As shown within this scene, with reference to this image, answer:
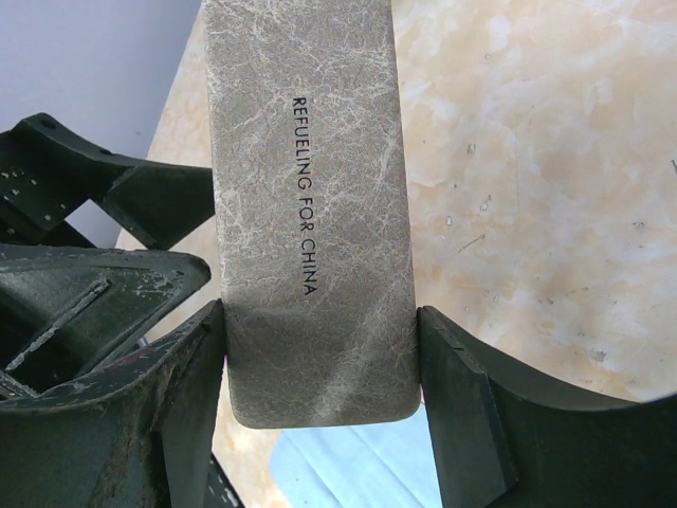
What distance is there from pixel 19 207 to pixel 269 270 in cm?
14.7

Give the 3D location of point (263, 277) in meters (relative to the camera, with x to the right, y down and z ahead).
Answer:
(-0.024, 0.007, 0.134)

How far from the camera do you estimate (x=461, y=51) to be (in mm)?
278

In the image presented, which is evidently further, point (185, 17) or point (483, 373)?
point (185, 17)

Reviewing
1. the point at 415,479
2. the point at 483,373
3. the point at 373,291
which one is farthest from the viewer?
the point at 415,479

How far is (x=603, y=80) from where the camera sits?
219 mm

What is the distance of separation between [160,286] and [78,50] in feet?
1.795

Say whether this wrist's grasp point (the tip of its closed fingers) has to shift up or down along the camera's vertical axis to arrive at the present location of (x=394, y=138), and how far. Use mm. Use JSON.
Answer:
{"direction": "up", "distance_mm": 59}

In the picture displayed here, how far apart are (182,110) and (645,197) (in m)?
0.522

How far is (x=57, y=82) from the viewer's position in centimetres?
53.7

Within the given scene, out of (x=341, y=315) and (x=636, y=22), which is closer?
(x=341, y=315)

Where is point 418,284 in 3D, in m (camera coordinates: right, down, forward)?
(0.053, 0.018, 0.274)

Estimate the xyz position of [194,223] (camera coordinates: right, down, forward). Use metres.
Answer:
(-0.086, -0.020, 0.245)

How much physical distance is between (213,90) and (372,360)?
102mm

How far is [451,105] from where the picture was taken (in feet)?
0.911

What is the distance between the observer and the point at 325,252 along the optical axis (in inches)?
5.26

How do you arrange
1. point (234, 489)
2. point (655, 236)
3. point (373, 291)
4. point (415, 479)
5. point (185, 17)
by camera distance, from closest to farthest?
1. point (373, 291)
2. point (655, 236)
3. point (415, 479)
4. point (234, 489)
5. point (185, 17)

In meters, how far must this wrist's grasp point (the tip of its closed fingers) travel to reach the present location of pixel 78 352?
0.101

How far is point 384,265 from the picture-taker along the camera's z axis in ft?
0.439

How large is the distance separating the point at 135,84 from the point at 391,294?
2.003 feet

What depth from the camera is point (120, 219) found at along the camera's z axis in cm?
24.2

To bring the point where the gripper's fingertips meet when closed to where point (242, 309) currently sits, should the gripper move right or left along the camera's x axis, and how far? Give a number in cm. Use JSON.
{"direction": "left", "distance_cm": 2.7}

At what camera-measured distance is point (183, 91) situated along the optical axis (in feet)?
1.807

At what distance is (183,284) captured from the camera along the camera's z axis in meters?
0.155

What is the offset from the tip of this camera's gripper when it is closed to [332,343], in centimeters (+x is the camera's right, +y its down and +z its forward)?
(0.2, 0.8, -1.5)

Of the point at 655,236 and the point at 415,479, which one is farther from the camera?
the point at 415,479

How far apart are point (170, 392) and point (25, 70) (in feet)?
2.023
